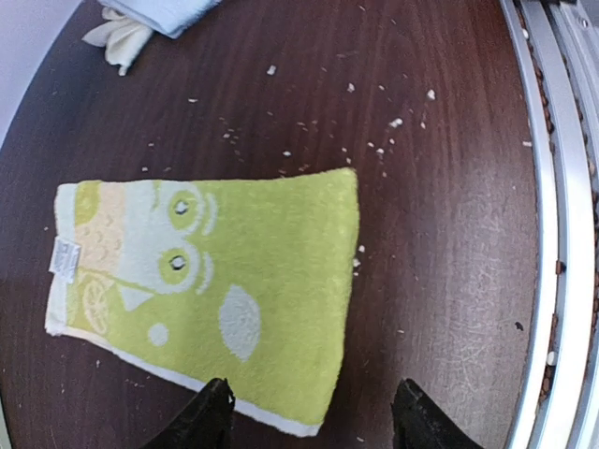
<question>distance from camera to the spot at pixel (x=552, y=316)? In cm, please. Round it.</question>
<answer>13</answer>
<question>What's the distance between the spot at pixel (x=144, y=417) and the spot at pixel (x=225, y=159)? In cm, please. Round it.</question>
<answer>19</answer>
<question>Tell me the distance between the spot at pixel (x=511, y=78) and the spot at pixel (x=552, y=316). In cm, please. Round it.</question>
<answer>16</answer>
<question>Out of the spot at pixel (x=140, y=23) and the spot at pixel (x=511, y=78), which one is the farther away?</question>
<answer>spot at pixel (x=140, y=23)</answer>
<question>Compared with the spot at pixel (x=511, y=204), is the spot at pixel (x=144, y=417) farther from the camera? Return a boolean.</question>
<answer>true</answer>
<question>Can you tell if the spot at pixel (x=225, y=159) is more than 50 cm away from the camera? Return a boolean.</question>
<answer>false</answer>
